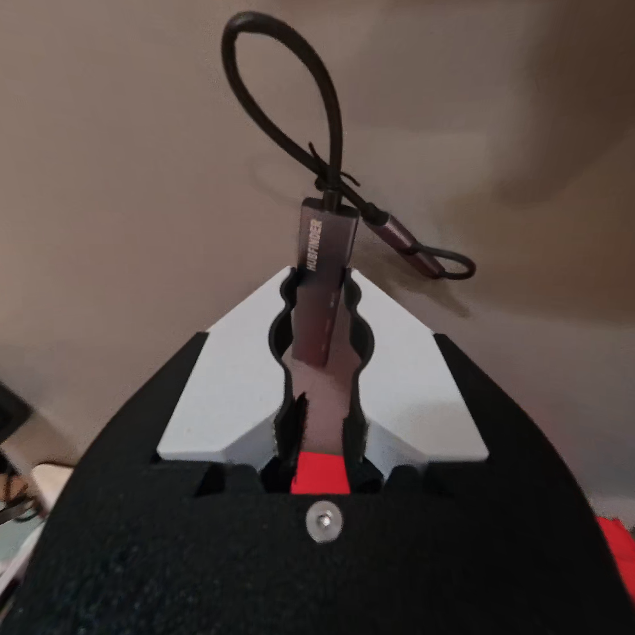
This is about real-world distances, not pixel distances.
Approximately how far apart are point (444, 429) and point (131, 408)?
0.07 metres

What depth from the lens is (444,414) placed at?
0.07m

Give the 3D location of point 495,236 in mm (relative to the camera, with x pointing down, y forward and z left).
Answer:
(-40, 151, -87)

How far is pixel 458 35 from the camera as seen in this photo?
0.368 ft

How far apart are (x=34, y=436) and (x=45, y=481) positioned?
0.238ft

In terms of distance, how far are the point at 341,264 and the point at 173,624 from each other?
0.357 ft

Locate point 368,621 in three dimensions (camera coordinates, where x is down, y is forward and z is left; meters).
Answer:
(0.039, 0.042, -0.007)

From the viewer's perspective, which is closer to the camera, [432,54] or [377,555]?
[377,555]

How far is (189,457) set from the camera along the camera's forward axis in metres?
0.06

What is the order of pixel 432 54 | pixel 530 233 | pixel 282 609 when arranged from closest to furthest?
1. pixel 282 609
2. pixel 432 54
3. pixel 530 233

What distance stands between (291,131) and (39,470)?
404 mm

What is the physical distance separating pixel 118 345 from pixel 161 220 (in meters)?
0.11

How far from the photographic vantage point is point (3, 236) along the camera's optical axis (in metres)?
0.19

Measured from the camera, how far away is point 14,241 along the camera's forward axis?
188 millimetres

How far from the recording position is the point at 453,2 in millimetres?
107

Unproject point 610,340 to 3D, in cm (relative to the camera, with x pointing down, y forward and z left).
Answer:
(1.2, 17.4, -16.3)

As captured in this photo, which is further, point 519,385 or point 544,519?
point 519,385

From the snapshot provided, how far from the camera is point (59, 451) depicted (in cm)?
31.2

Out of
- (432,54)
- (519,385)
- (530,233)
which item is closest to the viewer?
(432,54)

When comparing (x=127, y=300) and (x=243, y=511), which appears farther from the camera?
(x=127, y=300)

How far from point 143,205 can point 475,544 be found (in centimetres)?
19.0

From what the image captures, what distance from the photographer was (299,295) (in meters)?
0.14

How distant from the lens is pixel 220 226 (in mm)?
166
